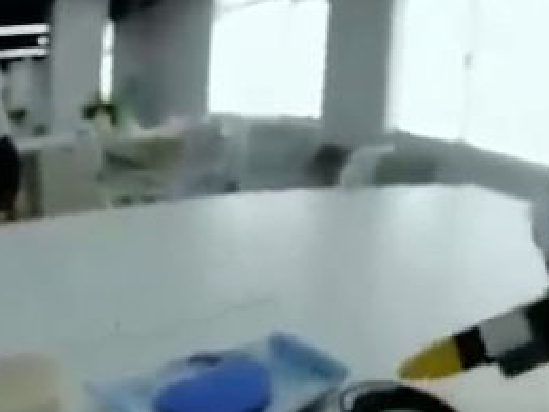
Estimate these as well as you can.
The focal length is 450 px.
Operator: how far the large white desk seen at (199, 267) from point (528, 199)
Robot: 2.13m.
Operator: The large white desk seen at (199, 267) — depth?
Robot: 0.68m.
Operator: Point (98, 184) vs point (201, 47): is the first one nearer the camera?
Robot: Yes.
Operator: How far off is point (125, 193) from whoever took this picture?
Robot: 3.01m.
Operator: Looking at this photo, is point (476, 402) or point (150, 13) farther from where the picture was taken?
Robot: Point (150, 13).
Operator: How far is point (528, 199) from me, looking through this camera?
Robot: 2.18m.
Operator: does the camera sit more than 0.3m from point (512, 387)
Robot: Yes.
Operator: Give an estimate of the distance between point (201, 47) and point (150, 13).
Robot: 1.50m.
